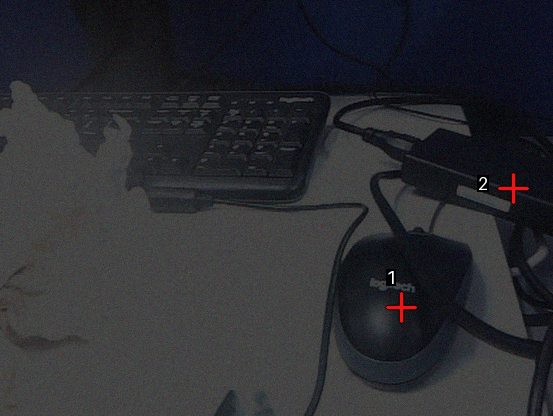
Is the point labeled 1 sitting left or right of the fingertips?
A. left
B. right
B
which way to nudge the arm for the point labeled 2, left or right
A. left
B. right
B
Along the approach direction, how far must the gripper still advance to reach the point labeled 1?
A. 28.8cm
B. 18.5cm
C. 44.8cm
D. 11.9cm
D
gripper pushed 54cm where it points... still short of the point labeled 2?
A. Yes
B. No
B
